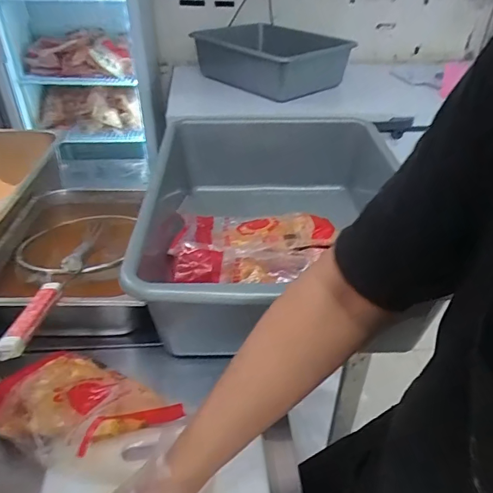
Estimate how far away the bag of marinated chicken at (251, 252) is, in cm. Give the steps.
Edges: (168, 249), (330, 246)
Actual size ≈ 26.6 cm
Size in the image = sqrt((330 - 168)^2 + (249 - 246)^2) = 162 px
Focal length ≈ 430 px
Depth = focal length * actual size / size in the image = 430 * 26.6 / 162 = 70.6 cm
